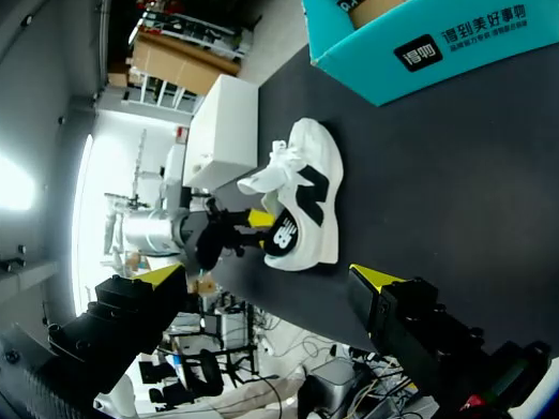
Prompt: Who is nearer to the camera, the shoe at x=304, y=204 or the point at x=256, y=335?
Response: The shoe at x=304, y=204, I think.

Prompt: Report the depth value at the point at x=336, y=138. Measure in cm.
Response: I'd estimate 41.4 centimeters.

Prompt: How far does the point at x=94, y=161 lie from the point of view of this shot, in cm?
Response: I'd estimate 345.5 centimeters.

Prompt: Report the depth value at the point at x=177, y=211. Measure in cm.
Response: The depth is 43.9 centimeters.

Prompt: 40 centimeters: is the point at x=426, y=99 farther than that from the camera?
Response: no

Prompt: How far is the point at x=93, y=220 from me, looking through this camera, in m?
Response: It's roughly 3.398 meters from the lens.

